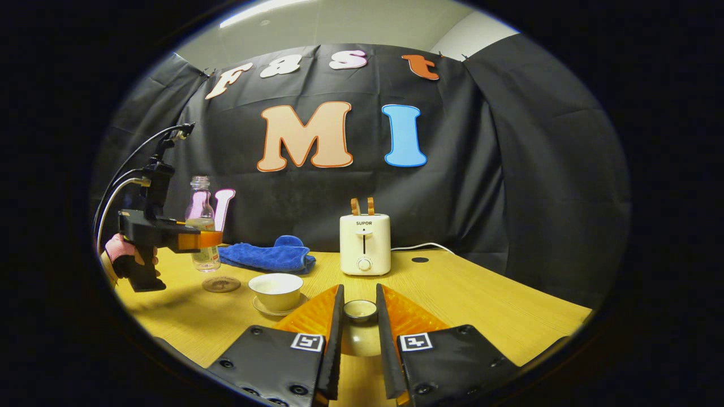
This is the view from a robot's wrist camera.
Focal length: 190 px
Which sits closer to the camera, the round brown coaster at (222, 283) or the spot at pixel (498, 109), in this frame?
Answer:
Pretty sure it's the round brown coaster at (222, 283).
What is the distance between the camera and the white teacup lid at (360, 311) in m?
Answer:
The depth is 0.11 meters.
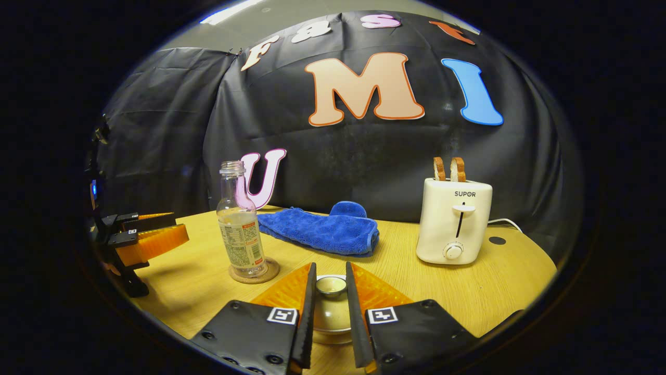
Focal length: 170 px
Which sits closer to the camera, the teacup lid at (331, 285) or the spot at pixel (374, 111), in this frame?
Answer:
Pretty sure it's the teacup lid at (331, 285).
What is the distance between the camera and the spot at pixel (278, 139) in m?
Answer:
The depth is 0.65 meters.
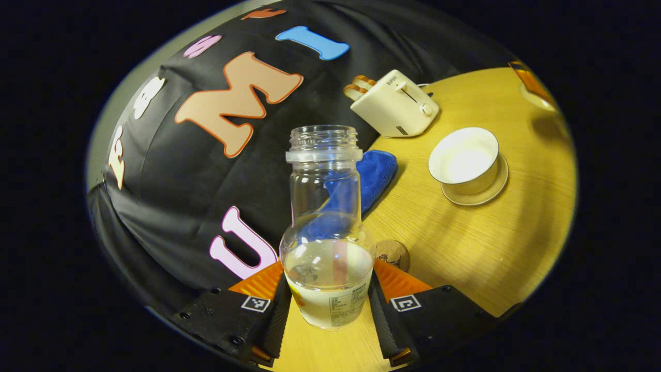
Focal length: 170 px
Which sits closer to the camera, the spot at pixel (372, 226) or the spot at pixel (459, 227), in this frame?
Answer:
Pretty sure it's the spot at pixel (459, 227).
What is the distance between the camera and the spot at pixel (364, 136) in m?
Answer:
The depth is 0.56 meters.
